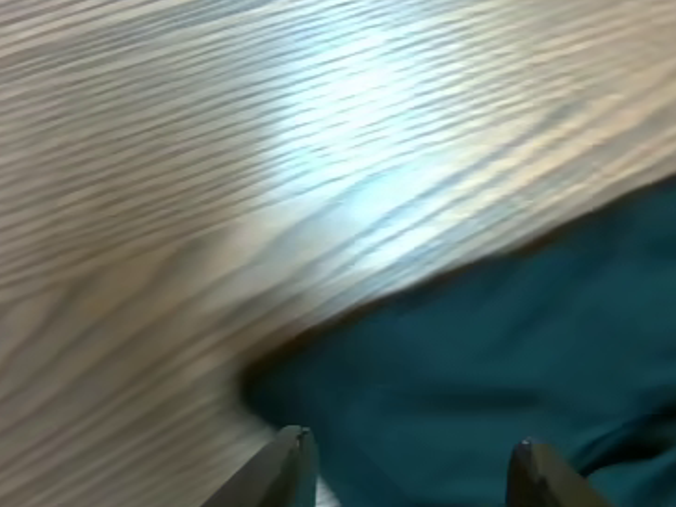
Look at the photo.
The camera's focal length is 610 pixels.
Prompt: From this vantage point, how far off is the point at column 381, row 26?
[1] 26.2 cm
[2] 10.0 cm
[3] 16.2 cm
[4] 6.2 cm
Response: [1] 26.2 cm

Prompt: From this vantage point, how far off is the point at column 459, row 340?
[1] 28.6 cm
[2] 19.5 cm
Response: [1] 28.6 cm

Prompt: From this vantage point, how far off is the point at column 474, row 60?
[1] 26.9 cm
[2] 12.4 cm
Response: [1] 26.9 cm

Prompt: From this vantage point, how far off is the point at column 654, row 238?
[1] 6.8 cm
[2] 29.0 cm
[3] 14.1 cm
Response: [2] 29.0 cm

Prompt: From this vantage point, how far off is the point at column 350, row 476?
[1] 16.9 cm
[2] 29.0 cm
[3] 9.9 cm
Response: [2] 29.0 cm

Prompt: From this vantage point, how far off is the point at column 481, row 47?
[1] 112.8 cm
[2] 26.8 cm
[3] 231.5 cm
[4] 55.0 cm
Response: [2] 26.8 cm

